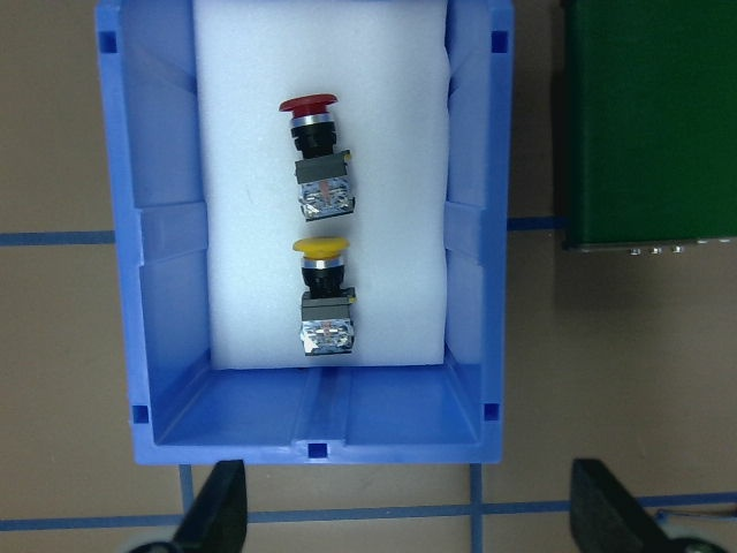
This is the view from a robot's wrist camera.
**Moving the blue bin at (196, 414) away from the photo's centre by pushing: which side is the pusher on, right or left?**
Right.

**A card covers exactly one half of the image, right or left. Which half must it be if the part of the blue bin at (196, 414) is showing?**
Right.

